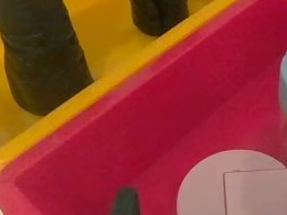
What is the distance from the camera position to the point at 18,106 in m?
0.329

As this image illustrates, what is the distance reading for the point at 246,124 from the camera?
0.916ft

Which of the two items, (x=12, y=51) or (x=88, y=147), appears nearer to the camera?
(x=88, y=147)

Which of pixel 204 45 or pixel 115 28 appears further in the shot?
pixel 115 28

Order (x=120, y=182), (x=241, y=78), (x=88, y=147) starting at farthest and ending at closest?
1. (x=241, y=78)
2. (x=120, y=182)
3. (x=88, y=147)

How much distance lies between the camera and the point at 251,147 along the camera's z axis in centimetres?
26.7

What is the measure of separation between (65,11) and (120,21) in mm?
101

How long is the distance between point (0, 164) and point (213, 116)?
0.136 meters

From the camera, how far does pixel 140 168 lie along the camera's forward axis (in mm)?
263

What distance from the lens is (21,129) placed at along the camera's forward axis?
314 mm

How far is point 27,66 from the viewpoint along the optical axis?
0.284 metres

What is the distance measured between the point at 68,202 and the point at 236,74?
13.5 centimetres

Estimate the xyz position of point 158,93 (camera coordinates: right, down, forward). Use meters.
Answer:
(0.009, -0.008, 0.243)

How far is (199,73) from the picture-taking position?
0.849 feet

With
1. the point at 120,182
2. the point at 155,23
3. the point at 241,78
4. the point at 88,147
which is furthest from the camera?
the point at 155,23

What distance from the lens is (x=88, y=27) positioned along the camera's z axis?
379 millimetres

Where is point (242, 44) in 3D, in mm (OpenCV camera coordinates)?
(64, -41, 275)

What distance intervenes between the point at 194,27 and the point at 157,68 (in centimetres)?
4.0

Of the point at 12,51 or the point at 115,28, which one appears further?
the point at 115,28

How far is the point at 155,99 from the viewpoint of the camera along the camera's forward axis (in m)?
0.243

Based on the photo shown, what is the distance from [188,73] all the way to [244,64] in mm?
55

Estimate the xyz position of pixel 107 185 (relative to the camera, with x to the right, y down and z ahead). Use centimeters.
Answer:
(-1.9, 4.4, 25.0)

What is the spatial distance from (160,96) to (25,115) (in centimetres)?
12.1
